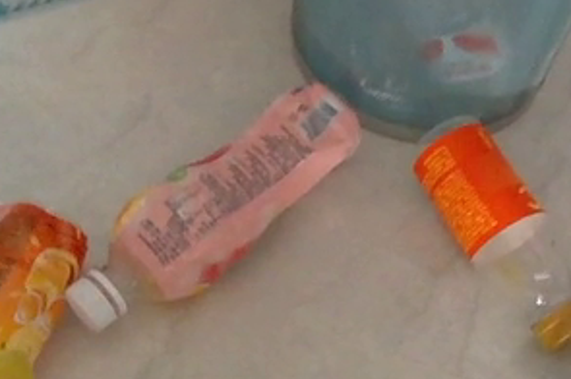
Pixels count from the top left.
### Measuring horizontal pixel position from the image's left edge, is the pink-labelled bottle at (192,225) nearer to that edge than the orange-yellow bottle at (2,302)?
no

### Which side edge of the image is the orange-yellow bottle at (2,302) close to, right or left?
left

### Where, left or right, would the pink-labelled bottle at (192,225) be in a top-bottom flipped copy of the picture?
left

### If the photo is cropped starting at the upper edge, would the orange-yellow bottle at (2,302) be removed before the pink-labelled bottle at (192,225)?
no

